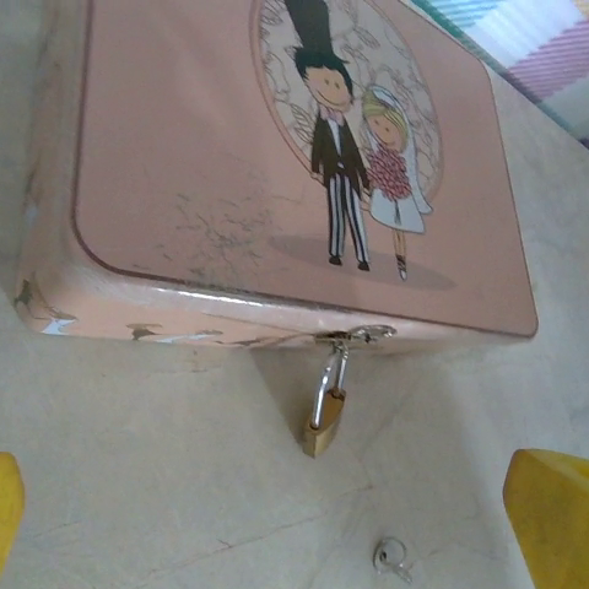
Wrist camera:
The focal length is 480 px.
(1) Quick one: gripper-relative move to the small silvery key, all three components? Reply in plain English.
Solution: I'd say 7.6 centimeters to the right, 18.1 centimeters down and 10.9 centimeters forward.
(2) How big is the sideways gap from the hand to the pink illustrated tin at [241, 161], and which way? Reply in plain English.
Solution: 0.6 centimeters to the left, approximately.
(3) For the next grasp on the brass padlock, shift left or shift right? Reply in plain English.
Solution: Should be right.
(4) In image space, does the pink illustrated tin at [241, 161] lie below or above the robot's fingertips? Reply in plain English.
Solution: The pink illustrated tin at [241, 161] appears above the robot's fingertips in the image.
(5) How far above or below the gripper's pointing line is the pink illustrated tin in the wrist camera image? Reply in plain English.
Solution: Looks like 4.2 centimeters up.
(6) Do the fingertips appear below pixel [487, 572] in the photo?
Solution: No.
